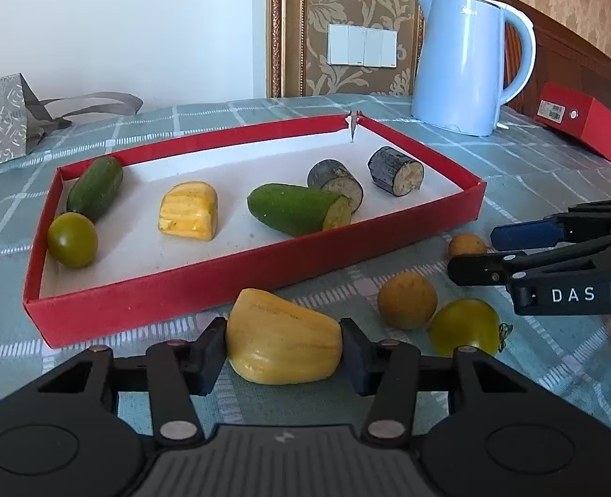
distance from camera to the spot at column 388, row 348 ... 103 mm
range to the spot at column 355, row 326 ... 132 mm
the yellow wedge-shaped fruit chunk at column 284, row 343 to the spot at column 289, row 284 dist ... 71 mm
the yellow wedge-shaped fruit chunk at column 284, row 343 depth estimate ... 133 mm
